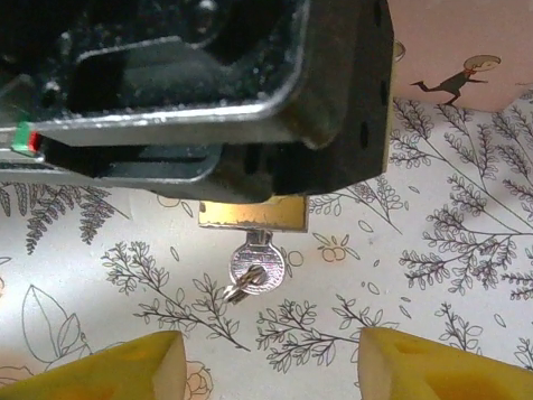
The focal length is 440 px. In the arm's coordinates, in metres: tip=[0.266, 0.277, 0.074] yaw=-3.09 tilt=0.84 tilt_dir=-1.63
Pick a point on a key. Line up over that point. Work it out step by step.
Key: at (255, 262)
Where the gripper would land: (250, 357)
Gap right in the picture ≈ -0.001 m
Gap up in the picture ≈ 0.025 m
Picture right, in the arm's axes = (cos(yaw), sin(yaw)) = (cos(-3.09), sin(-3.09)) = (-0.999, -0.052)
Picture up, in the arm's axes = (-sin(yaw), cos(yaw)) = (0.052, -0.999)
Move = gap right × picture right + gap up × picture up = -0.001 × (-0.999, -0.052) + 0.025 × (0.052, -0.999) = (0.002, -0.025) m
Goal = tip + move = (0.266, 0.277) + (0.002, -0.025) = (0.268, 0.252) m
Length of the move = √(0.002² + (-0.025)²) = 0.025 m
Lined up before the move (within 0.02 m)? 0.025 ≥ 0.02, so no
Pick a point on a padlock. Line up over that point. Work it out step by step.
Padlock: at (254, 214)
Where the gripper would land: (250, 357)
Gap right in the picture ≈ -0.002 m
Gap up in the picture ≈ 0.035 m
Picture right, in the arm's axes = (cos(yaw), sin(yaw)) = (cos(-3.09), sin(-3.09)) = (-0.999, -0.052)
Picture up, in the arm's axes = (-sin(yaw), cos(yaw)) = (0.052, -0.999)
Move = gap right × picture right + gap up × picture up = -0.002 × (-0.999, -0.052) + 0.035 × (0.052, -0.999) = (0.004, -0.035) m
Goal = tip + move = (0.266, 0.277) + (0.004, -0.035) = (0.270, 0.242) m
Length of the move = √(0.004² + (-0.035)²) = 0.035 m
Lined up before the move (within 0.02 m)? 0.035 ≥ 0.02, so no
